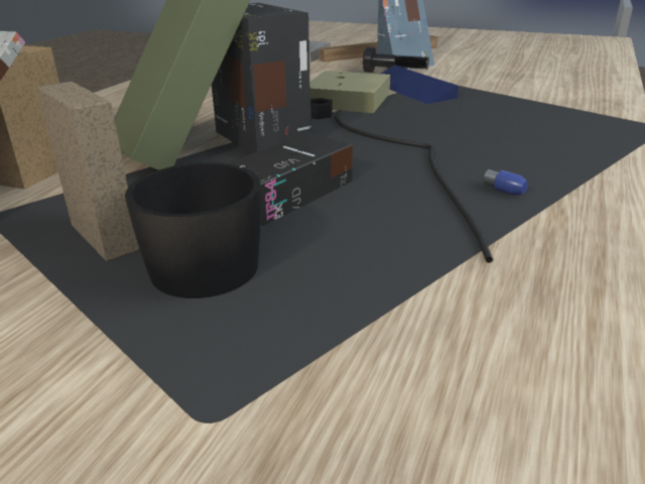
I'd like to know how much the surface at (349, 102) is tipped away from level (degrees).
90°
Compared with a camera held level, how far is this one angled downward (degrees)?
29°
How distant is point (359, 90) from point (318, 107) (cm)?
6 centimeters
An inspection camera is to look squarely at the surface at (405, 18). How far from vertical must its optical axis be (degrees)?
65°
